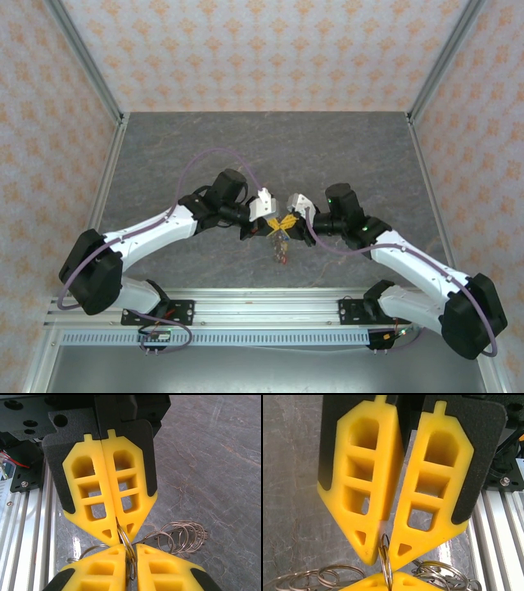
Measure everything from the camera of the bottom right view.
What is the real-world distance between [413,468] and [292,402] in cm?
39.2

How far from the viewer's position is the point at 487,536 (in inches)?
11.39

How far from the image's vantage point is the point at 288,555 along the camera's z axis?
0.786 ft

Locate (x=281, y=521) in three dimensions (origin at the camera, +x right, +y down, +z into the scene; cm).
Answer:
(-13.8, 3.5, 26.1)

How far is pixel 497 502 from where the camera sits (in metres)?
0.323

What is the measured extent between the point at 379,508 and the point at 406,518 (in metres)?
0.010

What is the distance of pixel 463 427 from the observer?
0.232 ft

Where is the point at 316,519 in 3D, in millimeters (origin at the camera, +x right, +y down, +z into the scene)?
(-97, 33, 268)

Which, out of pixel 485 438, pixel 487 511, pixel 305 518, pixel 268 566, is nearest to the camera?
pixel 485 438

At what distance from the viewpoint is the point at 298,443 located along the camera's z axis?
0.335m

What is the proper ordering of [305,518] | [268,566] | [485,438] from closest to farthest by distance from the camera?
[485,438] < [268,566] < [305,518]

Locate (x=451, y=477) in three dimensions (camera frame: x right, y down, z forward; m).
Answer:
(0.020, -0.005, 0.074)

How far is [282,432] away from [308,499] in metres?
0.135

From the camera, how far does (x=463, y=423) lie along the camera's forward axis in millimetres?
70

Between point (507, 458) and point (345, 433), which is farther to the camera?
point (507, 458)

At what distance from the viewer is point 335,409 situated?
77 millimetres

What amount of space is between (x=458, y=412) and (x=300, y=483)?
269 mm

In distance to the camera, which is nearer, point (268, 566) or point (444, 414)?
point (444, 414)

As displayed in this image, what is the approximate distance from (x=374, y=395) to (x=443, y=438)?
0.090 ft

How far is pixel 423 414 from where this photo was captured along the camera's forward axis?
7.2 centimetres

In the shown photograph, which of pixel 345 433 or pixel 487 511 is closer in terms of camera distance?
pixel 345 433

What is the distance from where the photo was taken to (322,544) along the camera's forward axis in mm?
252
